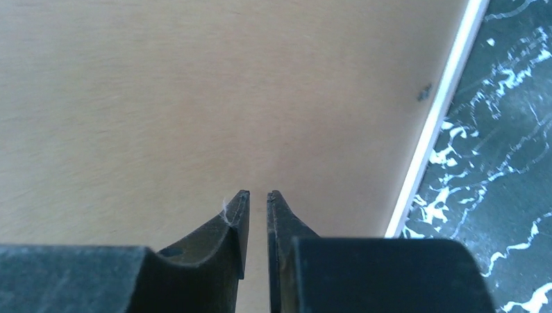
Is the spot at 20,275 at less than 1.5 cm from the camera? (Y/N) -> N
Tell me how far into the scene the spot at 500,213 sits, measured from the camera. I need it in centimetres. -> 25.0 cm
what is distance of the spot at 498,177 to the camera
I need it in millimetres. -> 250 mm
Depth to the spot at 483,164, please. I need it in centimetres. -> 25.6 cm
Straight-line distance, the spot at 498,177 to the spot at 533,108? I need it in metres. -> 0.059 m
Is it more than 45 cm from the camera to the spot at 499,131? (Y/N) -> N
